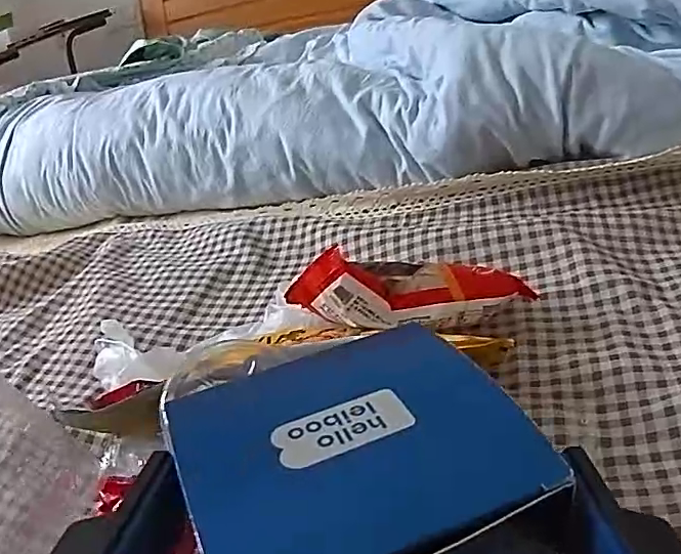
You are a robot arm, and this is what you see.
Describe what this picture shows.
A gripper holds a blue box above a bed with a checked cover, where some packets and plastic lie in front of rumpled light blue bedding.

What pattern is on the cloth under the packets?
The cloth has a checked pattern of small dark and light squares.

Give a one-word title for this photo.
Bed

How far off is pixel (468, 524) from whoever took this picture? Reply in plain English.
Pixel (468, 524) has a depth from the camera of 85 mm.

